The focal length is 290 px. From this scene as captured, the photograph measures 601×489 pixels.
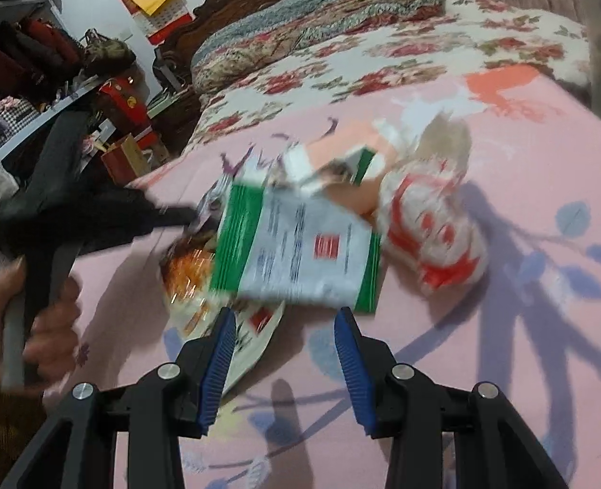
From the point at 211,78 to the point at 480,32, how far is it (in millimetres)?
1101

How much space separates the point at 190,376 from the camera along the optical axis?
2.95 inches

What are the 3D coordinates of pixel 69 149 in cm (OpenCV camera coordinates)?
(-17.1, -7.2, 16.1)

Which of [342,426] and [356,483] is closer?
[356,483]

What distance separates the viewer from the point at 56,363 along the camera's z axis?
0.146 metres

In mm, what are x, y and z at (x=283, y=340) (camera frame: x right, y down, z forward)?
(-9, 54, 160)

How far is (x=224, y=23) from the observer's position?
5.314 ft

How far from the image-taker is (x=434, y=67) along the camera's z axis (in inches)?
20.41

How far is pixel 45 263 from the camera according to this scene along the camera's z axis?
0.146m

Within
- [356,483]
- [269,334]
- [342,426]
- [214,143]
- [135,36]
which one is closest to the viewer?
[356,483]

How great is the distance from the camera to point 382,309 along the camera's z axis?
15.2cm

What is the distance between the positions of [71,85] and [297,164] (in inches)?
80.14

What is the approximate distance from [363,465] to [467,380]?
61mm

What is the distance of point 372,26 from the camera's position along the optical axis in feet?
3.348

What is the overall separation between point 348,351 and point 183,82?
226.6cm

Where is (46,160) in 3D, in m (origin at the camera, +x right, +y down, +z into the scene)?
(-0.182, -0.062, 0.147)

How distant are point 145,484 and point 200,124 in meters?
0.935

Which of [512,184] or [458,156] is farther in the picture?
[512,184]

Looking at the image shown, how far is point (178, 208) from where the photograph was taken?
25.0cm

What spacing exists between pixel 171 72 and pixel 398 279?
2298 mm

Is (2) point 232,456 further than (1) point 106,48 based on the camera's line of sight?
No

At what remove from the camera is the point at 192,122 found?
171.7cm

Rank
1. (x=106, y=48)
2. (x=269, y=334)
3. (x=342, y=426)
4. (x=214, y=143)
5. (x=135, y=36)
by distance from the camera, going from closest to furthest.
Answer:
1. (x=342, y=426)
2. (x=269, y=334)
3. (x=214, y=143)
4. (x=106, y=48)
5. (x=135, y=36)
